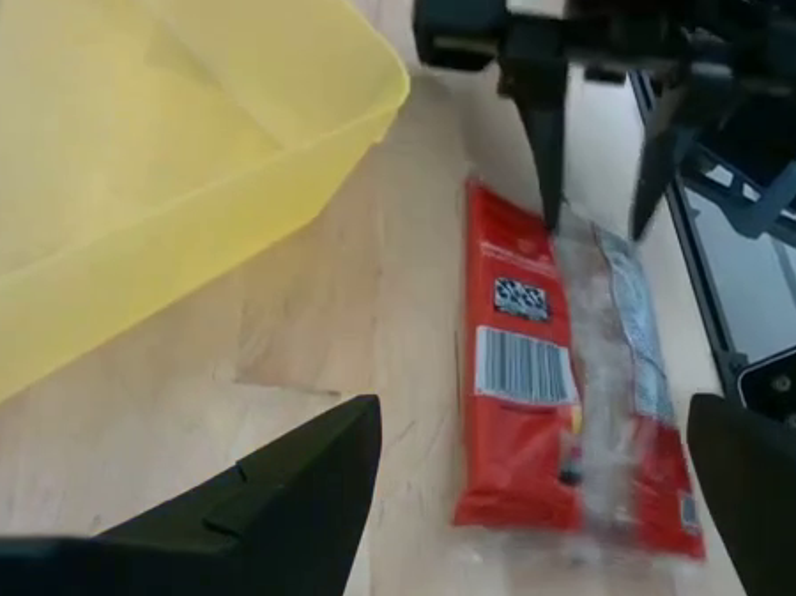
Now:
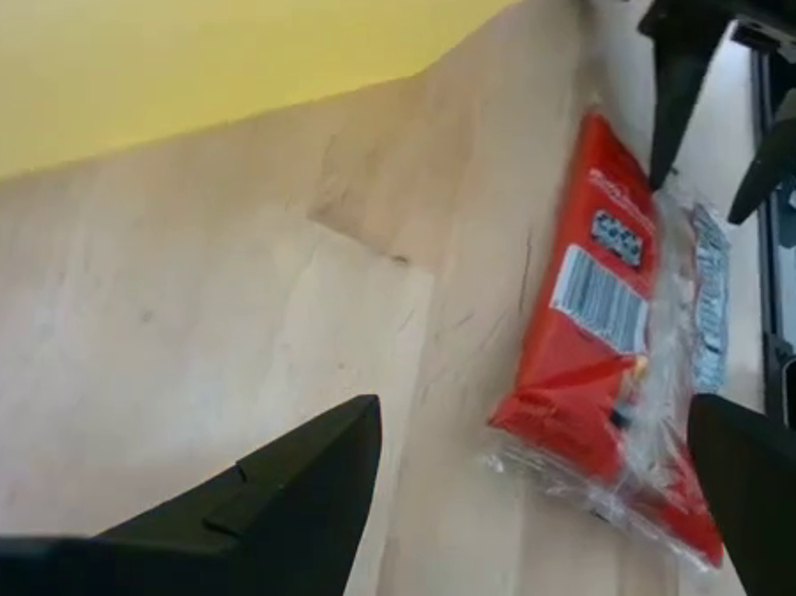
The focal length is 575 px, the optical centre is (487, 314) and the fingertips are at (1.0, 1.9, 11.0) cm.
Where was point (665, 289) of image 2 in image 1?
[583, 327]
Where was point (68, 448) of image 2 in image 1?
out of view
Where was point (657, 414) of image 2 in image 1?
[608, 454]
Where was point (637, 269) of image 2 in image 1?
[548, 321]
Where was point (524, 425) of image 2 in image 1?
[485, 515]
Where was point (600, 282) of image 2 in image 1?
[515, 350]
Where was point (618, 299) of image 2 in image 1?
[537, 359]
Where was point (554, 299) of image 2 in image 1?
[477, 386]
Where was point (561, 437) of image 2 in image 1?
[521, 513]
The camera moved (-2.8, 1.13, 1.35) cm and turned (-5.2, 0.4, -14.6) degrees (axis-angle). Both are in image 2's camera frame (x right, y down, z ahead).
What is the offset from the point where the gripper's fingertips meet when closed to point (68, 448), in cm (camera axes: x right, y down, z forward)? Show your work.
Match in image 1: out of view, so can't triangulate
Estimated depth ≈ 11.6 cm
Right of the camera = (x - centre x) * depth / focal length = (68 - 487) * 11.6 / 575 = -8.5 cm
Down from the camera = (y - centre y) * depth / focal length = (448 - 314) * 11.6 / 575 = 2.7 cm
From the fingertips = (right, down, depth) - fingertips = (-8.5, 2.7, 11.6) - (1.0, 1.9, 11.0) = (-9.5, 0.8, 0.6) cm
Between the fingers? no
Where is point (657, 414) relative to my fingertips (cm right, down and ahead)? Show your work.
Match in image 1: (608, 454)
Lens distortion: small
With the camera's turn undone = (608, 454) rotated by (5.2, -0.4, 14.6) degrees = (570, 425)
Disparity in x = 570 - 657 = -87 px
Pixels from centre = 570 - 487 = 83 px
Depth = (focal length * move right - pixels from centre * move ahead) / disparity = (575 * (-2.8) - 83 * 1.35) / (-87) = (-1610 - 112.05) / (-87) = -1722.05 / (-87) = 19.8 cm
Right of the camera = (x - centre x) * depth / focal length = (657 - 487) * 19.8 / 575 = 5.9 cm
Down from the camera = (y - centre y) * depth / focal length = (414 - 314) * 19.8 / 575 = 3.4 cm
From the fingertips = (right, down, depth) - fingertips = (5.9, 3.4, 19.8) - (1.0, 1.9, 11.0) = (4.9, 1.5, 8.8) cm
Between the fingers? no
